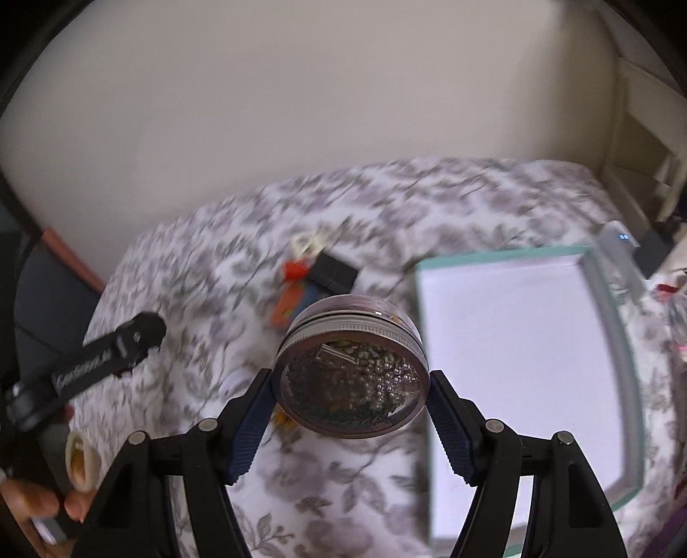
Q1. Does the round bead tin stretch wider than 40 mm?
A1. yes

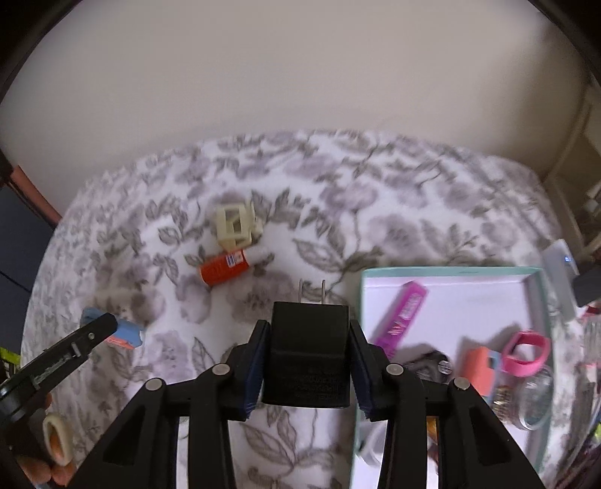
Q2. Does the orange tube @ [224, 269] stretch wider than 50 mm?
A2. no

